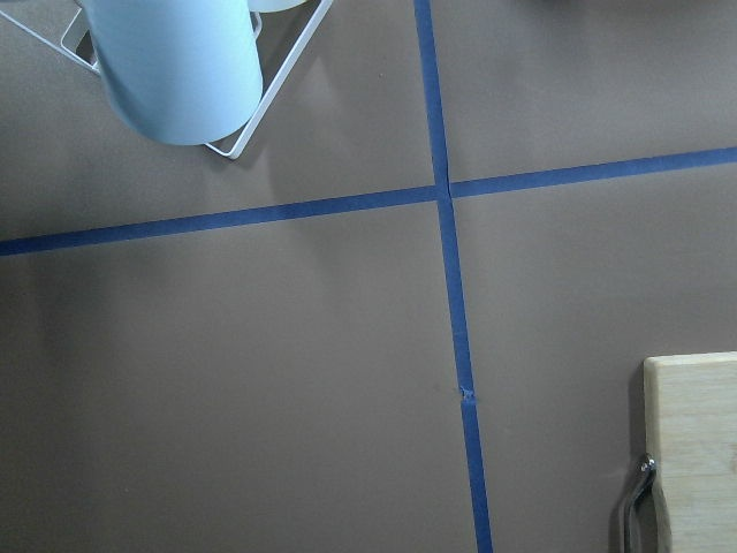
<question>Guess how far the point at <294, 83> is from the lens. (Unit: centimetres) Digits only.</question>
<answer>34.8</answer>
<question>Judge whether the point at <624, 475> lies more than 50 cm away from the camera. (Y/N)</question>
<answer>N</answer>
<question>What distance is the point at <689, 130> from the camera at (centimetres)? Digits only.</question>
<answer>33.8</answer>
